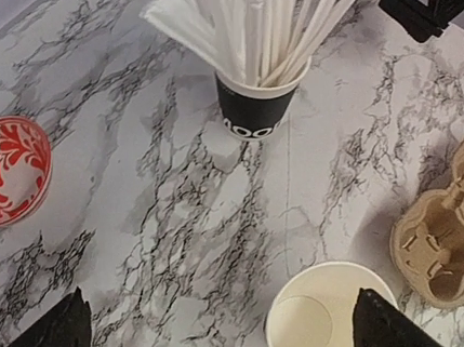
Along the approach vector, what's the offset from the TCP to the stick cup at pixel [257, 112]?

23.8cm.

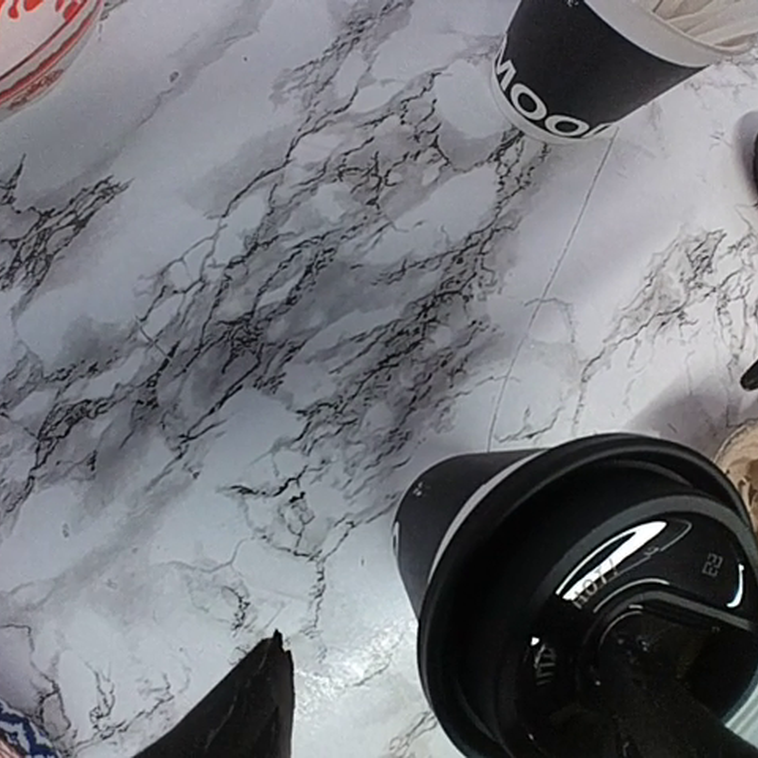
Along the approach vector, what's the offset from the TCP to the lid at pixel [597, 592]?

0.6cm.

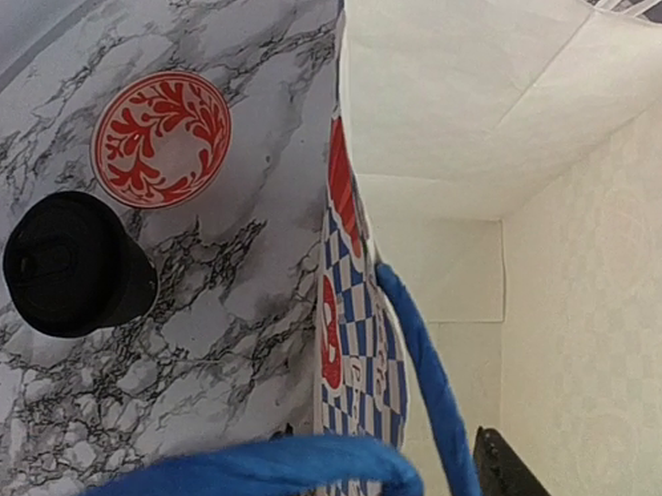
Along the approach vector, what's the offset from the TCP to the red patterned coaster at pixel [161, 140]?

28.0cm.

